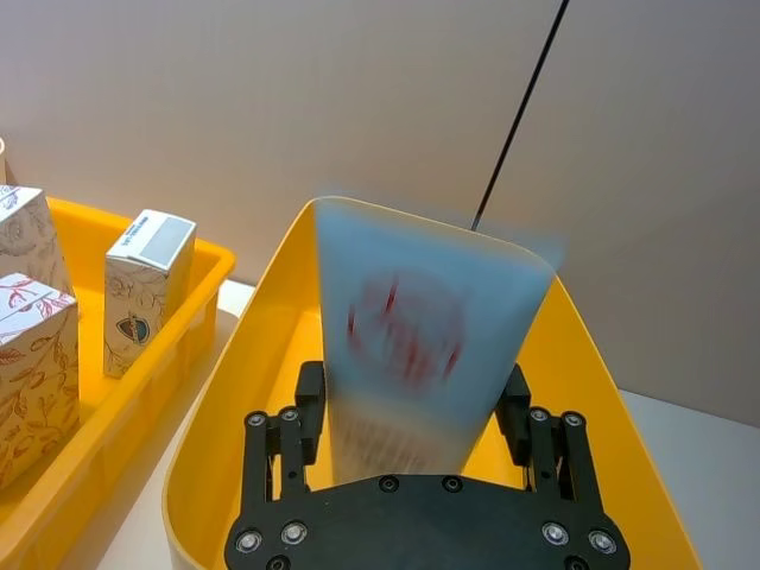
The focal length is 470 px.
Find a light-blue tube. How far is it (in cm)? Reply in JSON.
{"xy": [418, 314], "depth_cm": 14.2}
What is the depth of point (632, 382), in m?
0.46
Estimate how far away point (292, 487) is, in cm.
12.9
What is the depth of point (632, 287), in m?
0.41
